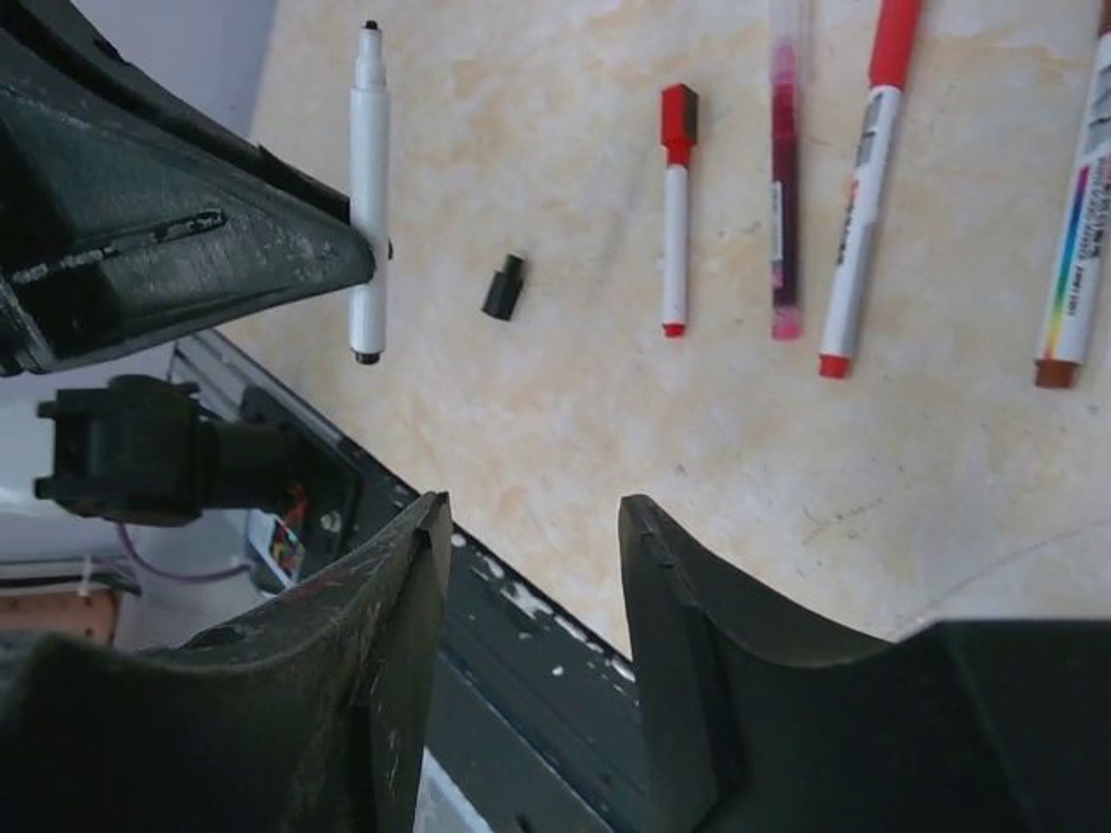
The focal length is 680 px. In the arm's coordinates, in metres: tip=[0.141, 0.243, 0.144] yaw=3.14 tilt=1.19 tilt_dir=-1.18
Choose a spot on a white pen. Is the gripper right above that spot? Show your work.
White pen: at (368, 94)
Where the gripper would land: (797, 523)
Offset right in the image ≈ -0.019 m
Offset up in the image ≈ 0.092 m
Image right, in the arm's axes = (cos(yaw), sin(yaw)) = (cos(3.14), sin(3.14)) = (-1.000, 0.002)
Image up, in the arm's axes = (-sin(yaw), cos(yaw)) = (-0.002, -1.000)
Move = offset right × image right + offset up × image up = -0.019 × (-1.000, 0.002) + 0.092 × (-0.002, -1.000) = (0.019, -0.092) m
Goal = tip + move = (0.141, 0.243) + (0.019, -0.092) = (0.160, 0.151) m
Length of the move = √(0.019² + (-0.092)²) = 0.094 m
Lined up (within 0.02 m)? 0.094 ≥ 0.02, so no
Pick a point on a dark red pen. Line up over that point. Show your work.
Dark red pen: at (788, 44)
Where the gripper would land: (797, 523)
Offset right in the image ≈ 0.012 m
Offset up in the image ≈ 0.183 m
Image right, in the arm's axes = (cos(yaw), sin(yaw)) = (cos(3.14), sin(3.14)) = (-1.000, 0.002)
Image up, in the arm's axes = (-sin(yaw), cos(yaw)) = (-0.002, -1.000)
Move = offset right × image right + offset up × image up = 0.012 × (-1.000, 0.002) + 0.183 × (-0.002, -1.000) = (-0.012, -0.183) m
Goal = tip + move = (0.141, 0.243) + (-0.012, -0.183) = (0.129, 0.060) m
Length of the move = √((-0.012)² + (-0.183)²) = 0.183 m
Lined up to begin with (within 0.02 m)? 0.183 ≥ 0.02, so no
